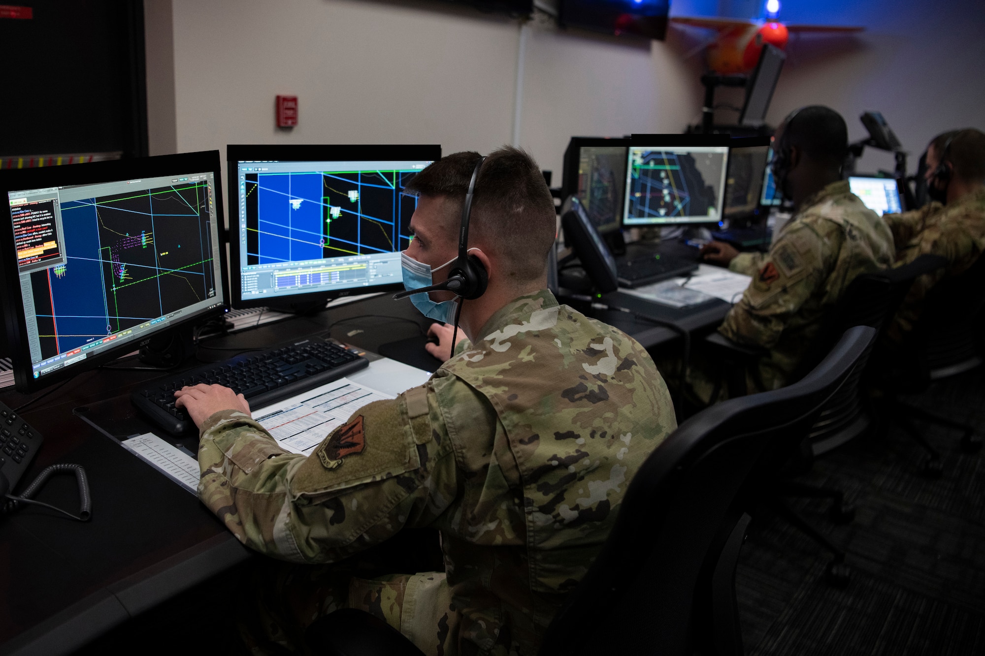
<question>Taking 0.8 m as the threshold, is the computer monitor @ (318, 221) beyond it from the camera? Return a boolean.</question>
<answer>true</answer>
<question>What is the depth value of the black headset @ (466, 263) in m? Tell me briefly.</question>
<answer>It's roughly 1.33 m from the lens.</answer>
<question>Which one is closer up, point (116, 318) or point (287, 207)? Tell me briefly.</question>
<answer>Point (116, 318) is closer.</answer>
<question>In this image, which is closer: point (809, 277) or the black computer keyboard @ (252, 379)? Tell me briefly.</question>
<answer>Going with the black computer keyboard @ (252, 379).</answer>
